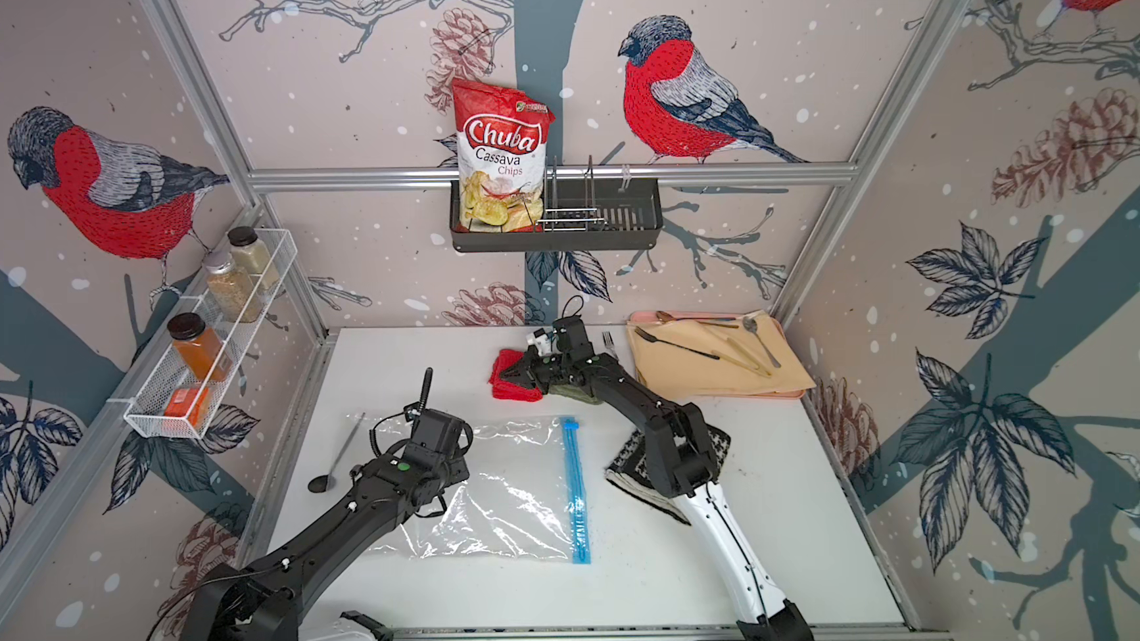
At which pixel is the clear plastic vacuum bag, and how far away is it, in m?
(521, 498), 0.877 m
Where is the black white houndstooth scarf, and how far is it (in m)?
(630, 468), 0.929 m
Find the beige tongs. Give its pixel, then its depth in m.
(759, 366), 1.145 m
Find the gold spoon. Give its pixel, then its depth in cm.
(663, 316), 124.7 cm
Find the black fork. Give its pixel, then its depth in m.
(646, 334), 1.222 m
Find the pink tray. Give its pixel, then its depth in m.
(655, 315), 1.253 m
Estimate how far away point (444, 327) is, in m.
1.28
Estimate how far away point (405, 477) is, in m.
0.61
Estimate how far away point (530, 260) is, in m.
1.16
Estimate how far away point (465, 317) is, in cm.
126.8
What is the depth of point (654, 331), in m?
1.23
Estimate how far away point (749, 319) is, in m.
1.23
